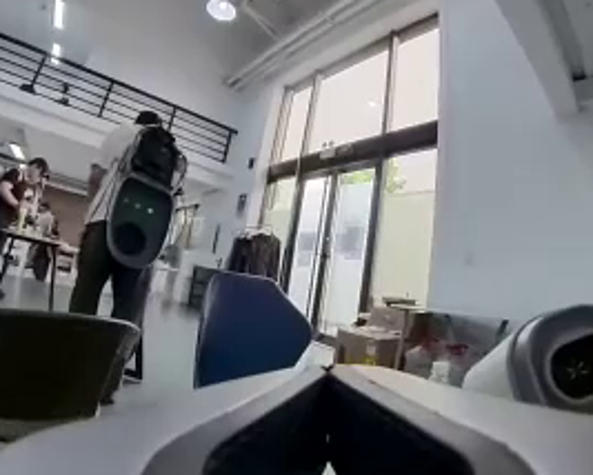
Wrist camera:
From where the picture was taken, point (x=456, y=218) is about 9.2 feet away.
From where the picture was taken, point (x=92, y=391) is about 2.3 feet away.
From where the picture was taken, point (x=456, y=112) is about 9.6 feet away.
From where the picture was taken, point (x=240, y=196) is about 19.3 feet away.
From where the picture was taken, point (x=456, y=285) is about 8.9 feet away.
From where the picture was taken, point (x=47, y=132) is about 14.9 feet away.
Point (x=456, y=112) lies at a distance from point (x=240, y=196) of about 12.9 feet.
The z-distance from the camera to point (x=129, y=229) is 5.2 feet.
